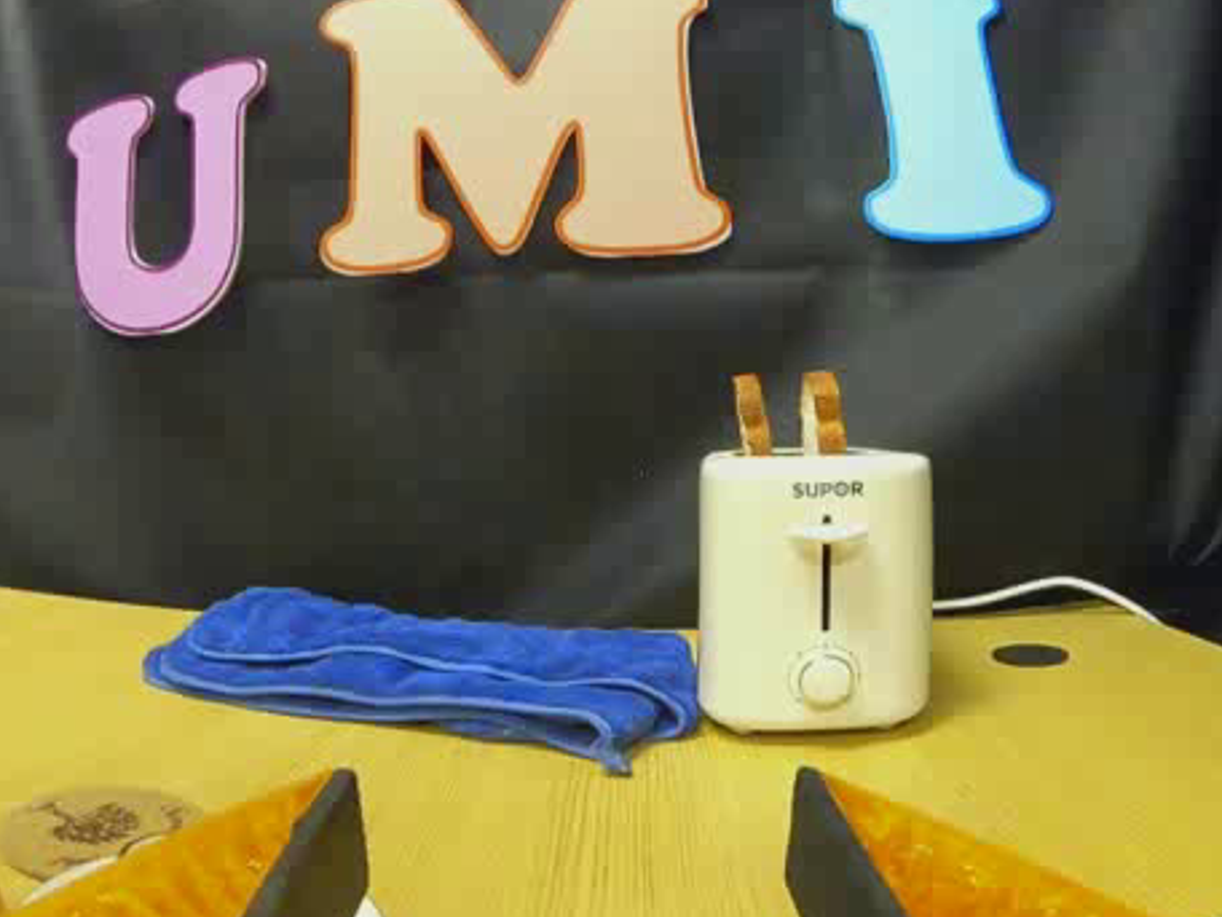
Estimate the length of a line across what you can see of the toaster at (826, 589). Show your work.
Actual size ≈ 12.0 cm
Opposite edges: (698, 589), (931, 589)
Apparent size = 931 − 698 = 233 px
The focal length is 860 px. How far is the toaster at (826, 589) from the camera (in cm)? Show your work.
Depth = focal length × actual size / apparent size = 860 × 12.0 / 233 = 44.3 cm
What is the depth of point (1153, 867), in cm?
22.4
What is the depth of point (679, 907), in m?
0.255
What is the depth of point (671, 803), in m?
0.345
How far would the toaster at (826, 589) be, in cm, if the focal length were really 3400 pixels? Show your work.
Depth = focal length × actual size / apparent size = 3400 × 12.0 / 233 = 175.1 cm
